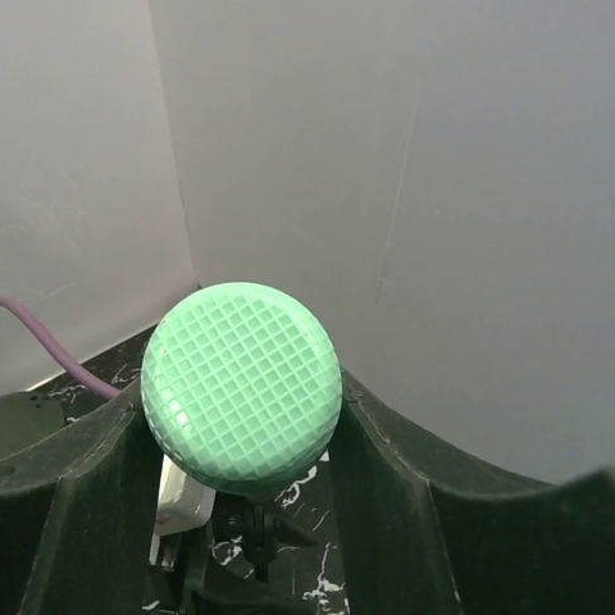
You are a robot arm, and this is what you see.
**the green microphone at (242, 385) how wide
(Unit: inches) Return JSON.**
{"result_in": 1.7}

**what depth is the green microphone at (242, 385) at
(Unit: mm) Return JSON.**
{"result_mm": 102}

